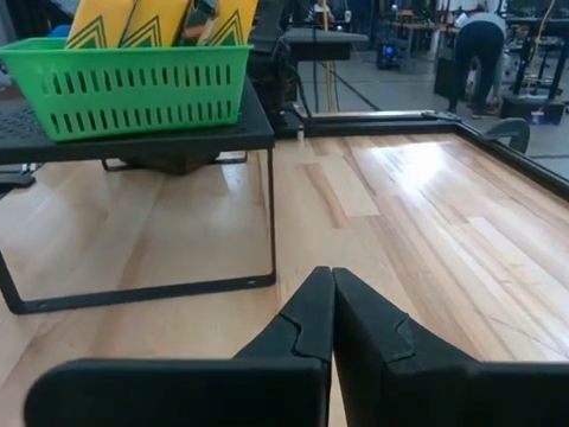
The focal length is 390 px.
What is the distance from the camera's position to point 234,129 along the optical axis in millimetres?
280

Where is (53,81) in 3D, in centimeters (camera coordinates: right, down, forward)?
(-13.8, -7.9, 23.6)

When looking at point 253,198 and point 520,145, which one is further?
point 520,145

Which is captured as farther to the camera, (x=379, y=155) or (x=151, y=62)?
(x=379, y=155)

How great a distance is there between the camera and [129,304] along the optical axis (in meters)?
0.32

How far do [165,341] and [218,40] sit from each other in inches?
8.47

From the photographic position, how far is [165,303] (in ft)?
1.06

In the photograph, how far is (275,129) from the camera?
700 mm

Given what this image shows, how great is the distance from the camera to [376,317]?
0.07 meters

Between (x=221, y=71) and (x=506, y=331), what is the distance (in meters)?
0.28

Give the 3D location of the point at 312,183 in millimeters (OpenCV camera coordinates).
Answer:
(39, -42, 533)

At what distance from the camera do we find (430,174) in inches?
22.08

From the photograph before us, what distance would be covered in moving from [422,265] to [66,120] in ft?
1.03

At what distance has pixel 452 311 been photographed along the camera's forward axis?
0.31m

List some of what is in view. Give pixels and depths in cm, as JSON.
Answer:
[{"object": "green bin", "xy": [119, 82], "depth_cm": 24.8}]

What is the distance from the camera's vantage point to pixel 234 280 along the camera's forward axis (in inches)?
13.66

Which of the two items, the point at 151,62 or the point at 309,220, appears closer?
the point at 151,62

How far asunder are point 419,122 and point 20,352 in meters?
0.71
